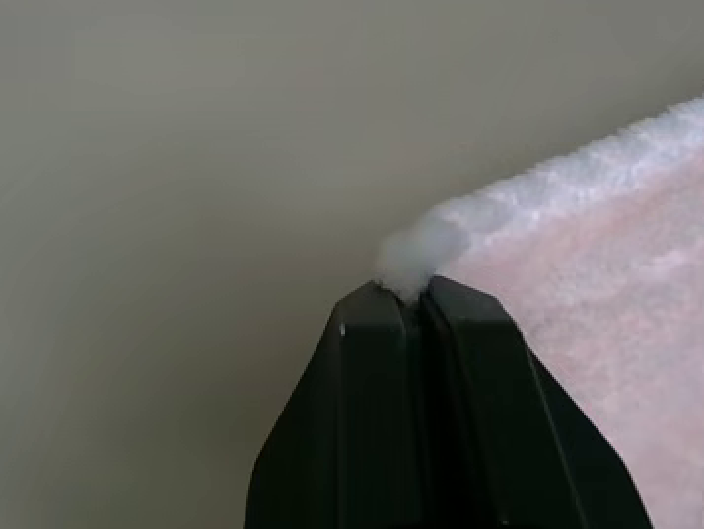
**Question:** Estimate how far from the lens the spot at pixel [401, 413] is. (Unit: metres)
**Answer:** 0.066

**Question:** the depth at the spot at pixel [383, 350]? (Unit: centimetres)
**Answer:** 7.2

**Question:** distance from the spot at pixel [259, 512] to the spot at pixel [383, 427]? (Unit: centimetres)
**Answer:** 1.2

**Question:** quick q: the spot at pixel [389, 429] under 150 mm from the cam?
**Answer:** yes

